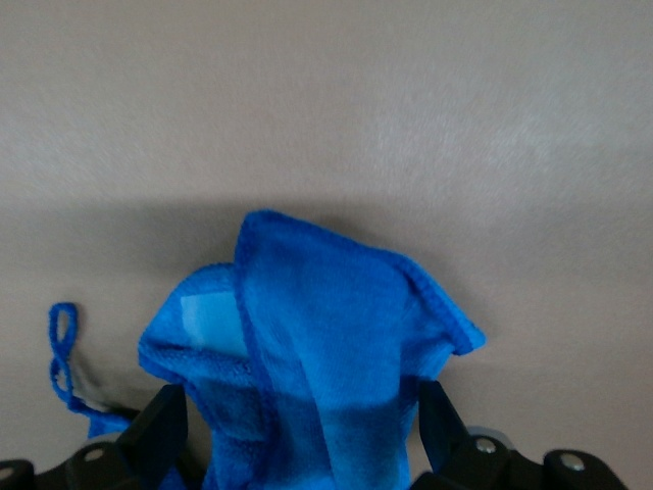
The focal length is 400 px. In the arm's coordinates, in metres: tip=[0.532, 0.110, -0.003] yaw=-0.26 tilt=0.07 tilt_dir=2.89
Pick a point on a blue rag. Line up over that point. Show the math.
Blue rag: pixel (302, 344)
Spot straight below the gripper: (302, 390)
Gap right in the picture ≈ 0.004 m
Gap up in the picture ≈ 0.030 m
Picture right, in the arm's axes = (cos(yaw), sin(yaw)) = (cos(-0.26), sin(-0.26)) = (0.966, -0.257)
Picture up, in the arm's axes = (-sin(yaw), cos(yaw)) = (0.257, 0.966)
Move = gap right × picture right + gap up × picture up = 0.004 × (0.966, -0.257) + 0.030 × (0.257, 0.966) = (0.012, 0.028) m
Goal = tip + move = (0.532, 0.110) + (0.012, 0.028) = (0.544, 0.138) m
Distance to move = √(0.012² + 0.028²) = 0.030 m
Lined up already (within 0.02 m)? 0.030 ≥ 0.02, so no
